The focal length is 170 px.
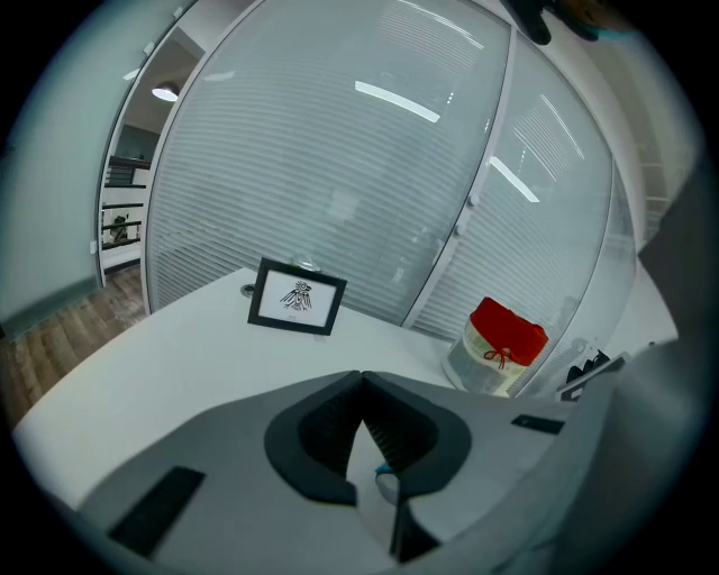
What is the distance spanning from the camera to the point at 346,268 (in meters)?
0.475

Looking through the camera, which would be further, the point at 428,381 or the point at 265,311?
the point at 428,381

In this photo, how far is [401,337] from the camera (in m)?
0.429

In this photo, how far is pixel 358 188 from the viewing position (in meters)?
0.408

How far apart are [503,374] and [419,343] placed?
0.731 ft

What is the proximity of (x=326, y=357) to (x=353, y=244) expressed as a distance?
0.303m

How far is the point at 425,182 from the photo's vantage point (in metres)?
0.405

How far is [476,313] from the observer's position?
1.098 feet

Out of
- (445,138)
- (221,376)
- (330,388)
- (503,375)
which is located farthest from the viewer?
(445,138)

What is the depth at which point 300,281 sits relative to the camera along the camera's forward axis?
0.901 feet

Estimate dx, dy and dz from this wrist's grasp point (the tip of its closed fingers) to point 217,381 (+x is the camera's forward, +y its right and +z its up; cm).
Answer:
(3.5, -16.9, -5.7)

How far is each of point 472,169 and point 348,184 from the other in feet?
1.223

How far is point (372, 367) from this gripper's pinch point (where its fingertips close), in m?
0.201

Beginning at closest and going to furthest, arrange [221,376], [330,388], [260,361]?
[330,388]
[221,376]
[260,361]

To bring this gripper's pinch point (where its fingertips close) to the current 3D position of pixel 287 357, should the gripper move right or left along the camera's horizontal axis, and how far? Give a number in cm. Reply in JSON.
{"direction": "left", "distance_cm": 11.3}

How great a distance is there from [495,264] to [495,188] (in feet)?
0.827

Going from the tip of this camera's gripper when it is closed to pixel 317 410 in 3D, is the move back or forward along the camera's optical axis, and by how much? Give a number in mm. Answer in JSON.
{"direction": "back", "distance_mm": 50}

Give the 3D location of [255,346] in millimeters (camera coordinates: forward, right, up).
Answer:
(218, -150, -90)

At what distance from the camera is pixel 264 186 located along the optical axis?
1.287ft

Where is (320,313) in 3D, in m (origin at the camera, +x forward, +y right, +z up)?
(0.301, -0.068, -0.053)

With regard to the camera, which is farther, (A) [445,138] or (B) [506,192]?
(B) [506,192]

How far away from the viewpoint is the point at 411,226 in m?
0.443

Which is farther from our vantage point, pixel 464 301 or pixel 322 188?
pixel 464 301

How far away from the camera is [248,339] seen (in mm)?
222

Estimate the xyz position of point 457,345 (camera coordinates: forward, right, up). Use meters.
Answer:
(0.350, 0.232, -0.141)

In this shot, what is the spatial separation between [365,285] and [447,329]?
0.344m

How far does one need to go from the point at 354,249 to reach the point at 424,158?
32.3cm
